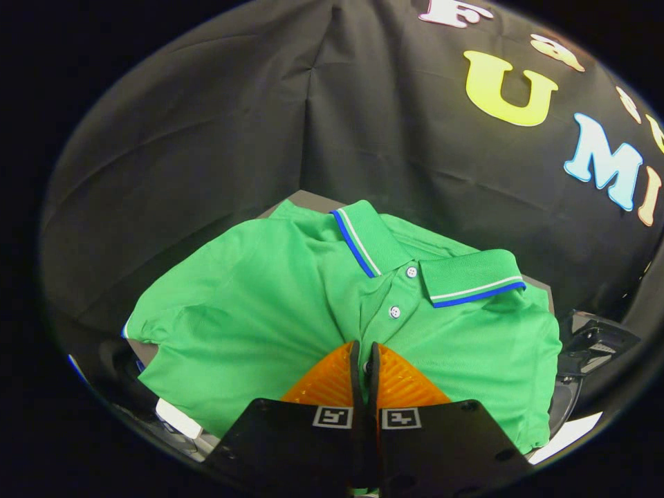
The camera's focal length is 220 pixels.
Could you estimate how much farther the black cloth wall at (213, 139) is from the camera than the blue-and-white striped collar at (469, 276) (mm)?
Answer:
Close to 320mm.
What distance separates point (464, 309) from the camera (mm)?
Answer:
165mm, roughly.
Distance of point (299, 110) from the lens (mm)?
Answer:
Point (299, 110) sits about 597mm away.
